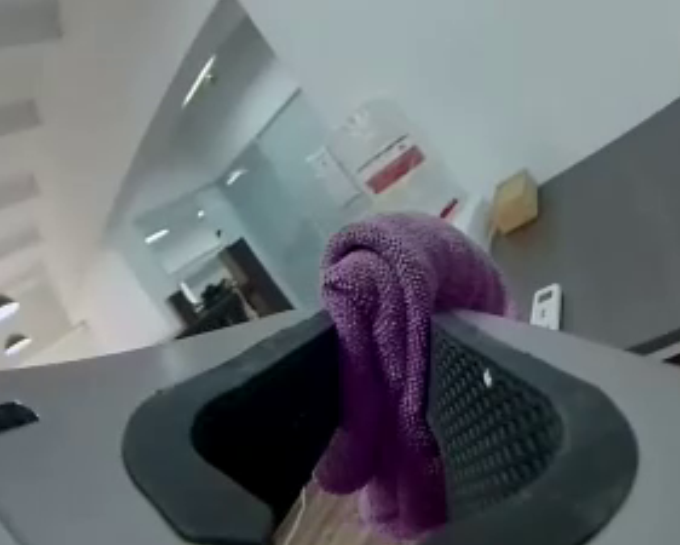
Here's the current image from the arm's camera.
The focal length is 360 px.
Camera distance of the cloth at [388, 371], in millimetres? Approx. 112 mm
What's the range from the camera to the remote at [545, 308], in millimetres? Approx. 586 mm
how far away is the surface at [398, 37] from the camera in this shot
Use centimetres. Approx. 101.3 cm
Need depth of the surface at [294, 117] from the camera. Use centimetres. Approx. 344.0 cm
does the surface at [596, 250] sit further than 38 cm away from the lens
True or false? True
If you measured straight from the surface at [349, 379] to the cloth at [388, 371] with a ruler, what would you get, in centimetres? Approx. 1.1 cm
